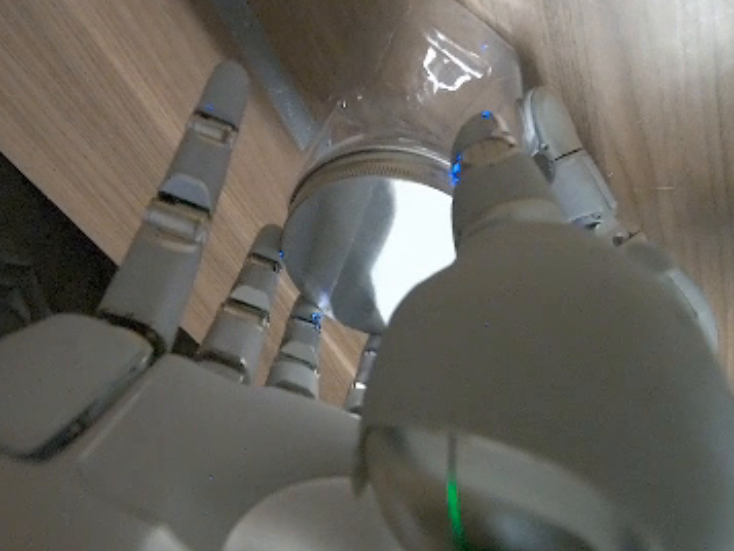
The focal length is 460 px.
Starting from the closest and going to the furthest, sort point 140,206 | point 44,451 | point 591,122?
1. point 44,451
2. point 591,122
3. point 140,206

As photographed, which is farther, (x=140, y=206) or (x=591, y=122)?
(x=140, y=206)

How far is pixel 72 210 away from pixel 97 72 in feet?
0.413

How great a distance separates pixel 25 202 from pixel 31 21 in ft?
0.560

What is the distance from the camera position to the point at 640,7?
222mm

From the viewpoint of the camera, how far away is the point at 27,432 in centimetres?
5.2

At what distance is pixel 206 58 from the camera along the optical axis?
0.253 m

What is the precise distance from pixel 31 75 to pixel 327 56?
181 mm

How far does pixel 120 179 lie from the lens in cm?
31.0

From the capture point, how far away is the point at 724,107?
0.805 ft

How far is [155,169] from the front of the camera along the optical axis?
304mm

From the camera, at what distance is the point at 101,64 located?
0.251 meters

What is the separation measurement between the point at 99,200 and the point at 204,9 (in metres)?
0.166

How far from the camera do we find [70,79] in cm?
25.8

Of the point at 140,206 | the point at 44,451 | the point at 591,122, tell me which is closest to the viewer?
the point at 44,451

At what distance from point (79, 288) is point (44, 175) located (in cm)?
10.9

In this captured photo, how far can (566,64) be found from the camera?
0.799 ft

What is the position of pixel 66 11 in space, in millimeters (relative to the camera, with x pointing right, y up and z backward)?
(-162, 132, -232)

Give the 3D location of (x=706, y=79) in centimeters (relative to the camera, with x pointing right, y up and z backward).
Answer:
(16.0, 8.7, -23.7)

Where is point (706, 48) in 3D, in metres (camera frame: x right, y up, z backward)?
(0.154, 0.096, -0.229)

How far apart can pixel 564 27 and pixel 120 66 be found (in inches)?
9.38

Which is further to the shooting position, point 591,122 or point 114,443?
point 591,122
